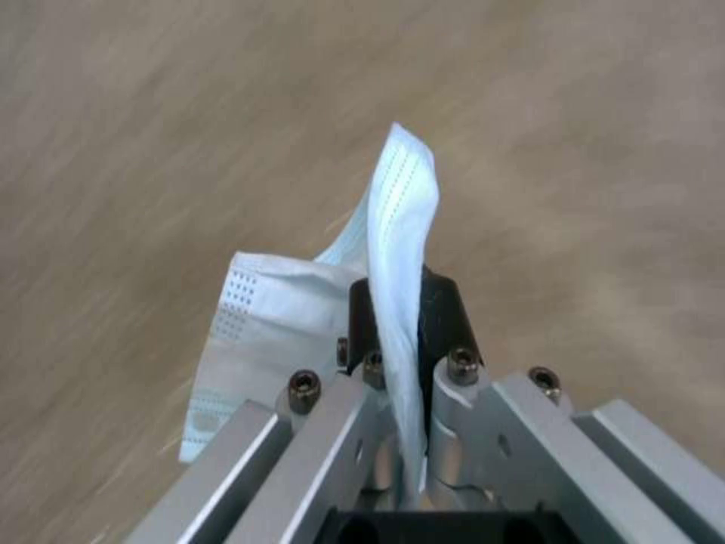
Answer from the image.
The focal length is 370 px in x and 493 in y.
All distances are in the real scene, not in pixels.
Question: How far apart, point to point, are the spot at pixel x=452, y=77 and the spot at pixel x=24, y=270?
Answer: 41.8 centimetres

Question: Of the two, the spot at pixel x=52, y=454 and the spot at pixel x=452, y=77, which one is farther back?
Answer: the spot at pixel x=452, y=77

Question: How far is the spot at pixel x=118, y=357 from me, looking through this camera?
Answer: 24.1 centimetres

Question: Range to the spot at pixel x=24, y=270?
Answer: 24.4 centimetres

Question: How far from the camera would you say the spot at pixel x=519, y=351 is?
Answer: 33.6 centimetres

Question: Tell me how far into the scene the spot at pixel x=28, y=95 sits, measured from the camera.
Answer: 29.1 centimetres

